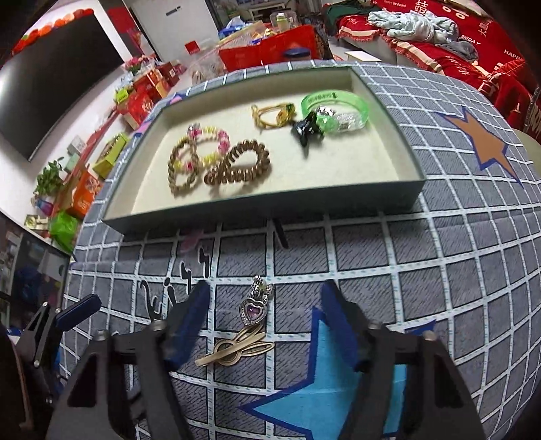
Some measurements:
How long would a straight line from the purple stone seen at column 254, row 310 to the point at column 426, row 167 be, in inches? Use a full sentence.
The purple stone seen at column 254, row 310 and the point at column 426, row 167 sit about 7.7 in from each other.
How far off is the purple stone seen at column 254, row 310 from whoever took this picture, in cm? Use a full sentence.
Measured from the camera, the purple stone seen at column 254, row 310 is 13.0 cm away.
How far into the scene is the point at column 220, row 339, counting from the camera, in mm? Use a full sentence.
The distance between the lens and the point at column 220, row 339 is 129 mm.
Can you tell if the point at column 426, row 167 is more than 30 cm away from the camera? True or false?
false
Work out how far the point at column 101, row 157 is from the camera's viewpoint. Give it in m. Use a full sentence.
The point at column 101, row 157 has a depth from the camera of 1.277 m.
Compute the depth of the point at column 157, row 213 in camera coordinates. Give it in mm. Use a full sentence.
Along the camera's viewing axis, the point at column 157, row 213 is 152 mm out.
